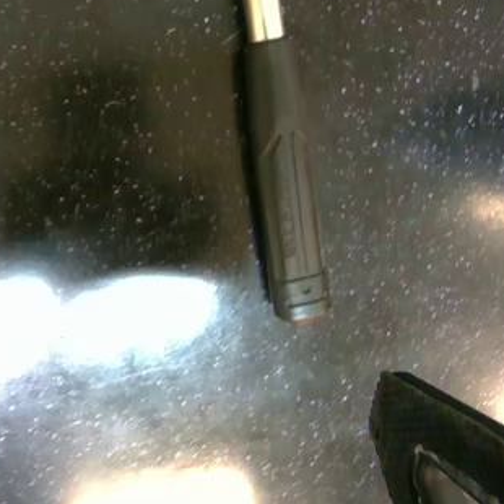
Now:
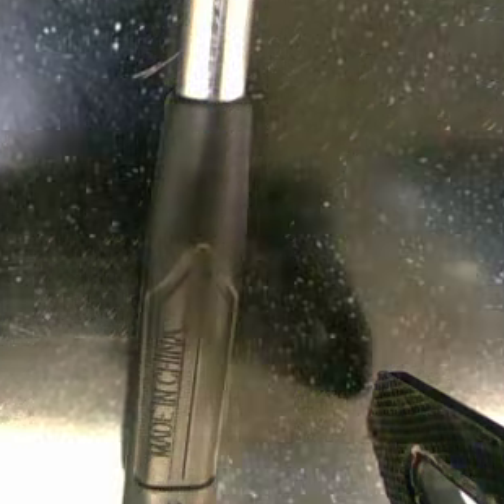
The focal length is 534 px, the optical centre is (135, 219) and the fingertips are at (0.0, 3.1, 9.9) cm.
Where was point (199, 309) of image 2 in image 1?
[291, 155]
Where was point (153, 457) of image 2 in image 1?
[286, 260]
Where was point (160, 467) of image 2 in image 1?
[291, 265]
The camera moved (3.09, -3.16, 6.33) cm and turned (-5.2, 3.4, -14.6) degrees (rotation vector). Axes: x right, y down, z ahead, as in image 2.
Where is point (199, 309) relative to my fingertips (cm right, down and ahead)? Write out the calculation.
In image 1: (291, 155)
Lens distortion: small
With the camera's turn undone = (291, 155) rotated by (5.2, -3.4, 14.6) degrees = (276, 145)
Disparity in y = 145 − 309 = -164 px
Pixels from centre = 145 − 219 = -74 px
Depth = (focal length × move down − pixels from centre × move ahead) ÷ disparity = (534 × (-3.16) − (-74) × 6.33) ÷ (-164) = (-1687.44 − (-468.42)) ÷ (-164) = -1219.02 ÷ (-164) = 7.4 cm
Right of the camera = (x − centre x) × depth ÷ focal length = (199 − 135) × 7.4 ÷ 534 = 0.9 cm
Down from the camera = (y − centre y) × depth ÷ focal length = (309 − 219) × 7.4 ÷ 534 = 1.2 cm
From the fingertips = (right, down, depth) − fingertips = (0.9, 1.2, 7.4) − (0.0, 3.1, 9.9) = (0.9, -1.9, -2.5) cm
Between the fingers? no
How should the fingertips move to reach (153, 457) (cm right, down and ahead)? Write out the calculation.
In image 1: (286, 260)
Lens distortion: small
With the camera's turn undone = (286, 260) rotated by (5.2, -3.4, 14.6) degrees = (243, 244)
Disparity in y = 244 − 457 = -213 px
Pixels from centre = 244 − 219 = 25 px
Depth = (focal length × move down − pixels from centre × move ahead) ÷ disparity = (534 × (-3.16) − 25 × 6.33) ÷ (-213) = (-1687.44 − 158.25) ÷ (-213) = -1845.69 ÷ (-213) = 8.7 cm
Right of the camera = (x − centre x) × depth ÷ focal length = (153 − 135) × 8.7 ÷ 534 = 0.3 cm
Down from the camera = (y − centre y) × depth ÷ focal length = (457 − 219) × 8.7 ÷ 534 = 3.9 cm
From the fingertips = (right, down, depth) − fingertips = (0.3, 3.9, 8.7) − (0.0, 3.1, 9.9) = (0.3, 0.8, -1.2) cm
Between the fingers? yes
